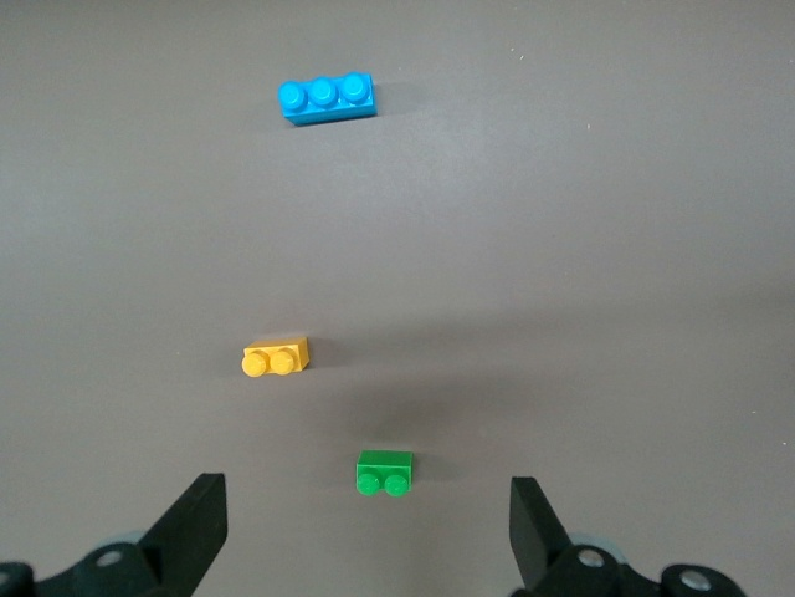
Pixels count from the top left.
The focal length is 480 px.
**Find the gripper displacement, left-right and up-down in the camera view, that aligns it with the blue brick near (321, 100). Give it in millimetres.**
70 left; 236 up

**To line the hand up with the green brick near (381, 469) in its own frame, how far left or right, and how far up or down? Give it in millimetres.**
12 left; 159 down

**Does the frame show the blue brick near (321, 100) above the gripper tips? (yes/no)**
yes

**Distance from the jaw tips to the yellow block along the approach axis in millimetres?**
356

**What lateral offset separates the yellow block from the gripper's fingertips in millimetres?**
119 left

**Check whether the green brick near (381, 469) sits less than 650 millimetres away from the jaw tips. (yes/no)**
yes

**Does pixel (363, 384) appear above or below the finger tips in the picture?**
above

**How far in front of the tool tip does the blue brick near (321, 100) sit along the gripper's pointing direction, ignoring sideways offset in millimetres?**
334

